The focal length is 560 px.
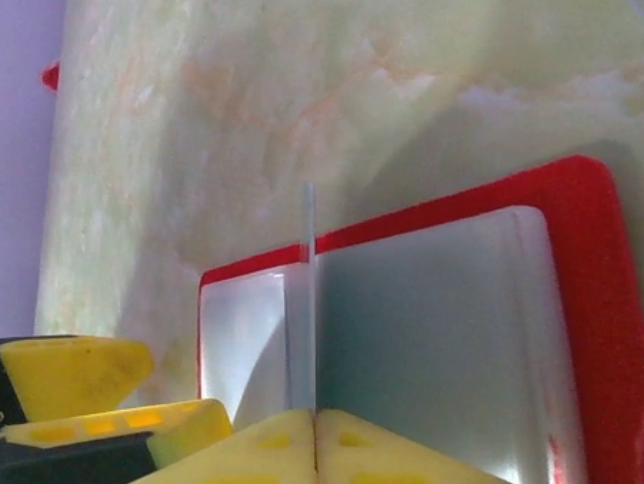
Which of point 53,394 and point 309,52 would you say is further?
point 53,394

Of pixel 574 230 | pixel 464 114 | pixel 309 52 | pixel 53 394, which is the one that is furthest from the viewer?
pixel 53 394

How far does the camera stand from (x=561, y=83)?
0.322 feet

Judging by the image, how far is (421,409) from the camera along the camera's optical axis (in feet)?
0.360

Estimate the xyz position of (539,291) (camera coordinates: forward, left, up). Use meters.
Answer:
(0.092, -0.035, -0.008)

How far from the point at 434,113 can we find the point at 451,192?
0.019m

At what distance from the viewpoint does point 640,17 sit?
0.288 ft

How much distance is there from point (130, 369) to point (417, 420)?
173 millimetres

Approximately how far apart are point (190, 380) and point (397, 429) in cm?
13.1

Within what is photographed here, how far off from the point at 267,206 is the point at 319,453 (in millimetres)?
114

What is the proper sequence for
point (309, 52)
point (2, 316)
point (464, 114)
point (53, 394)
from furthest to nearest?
1. point (2, 316)
2. point (53, 394)
3. point (309, 52)
4. point (464, 114)

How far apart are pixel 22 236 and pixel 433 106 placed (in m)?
0.631

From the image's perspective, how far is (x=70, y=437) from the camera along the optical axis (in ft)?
0.455

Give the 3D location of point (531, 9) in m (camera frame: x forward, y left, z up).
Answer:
(0.104, -0.040, 0.044)

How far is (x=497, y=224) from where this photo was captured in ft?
0.321

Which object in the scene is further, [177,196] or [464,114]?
[177,196]

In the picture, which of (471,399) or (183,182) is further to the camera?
(183,182)

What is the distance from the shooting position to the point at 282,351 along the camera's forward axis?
154 mm

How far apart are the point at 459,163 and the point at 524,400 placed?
4.9 centimetres

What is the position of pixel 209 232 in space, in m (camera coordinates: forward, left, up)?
(0.218, 0.044, 0.004)

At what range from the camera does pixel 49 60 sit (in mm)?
613

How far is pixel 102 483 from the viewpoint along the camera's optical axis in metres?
0.134

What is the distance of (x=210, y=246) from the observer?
0.707ft
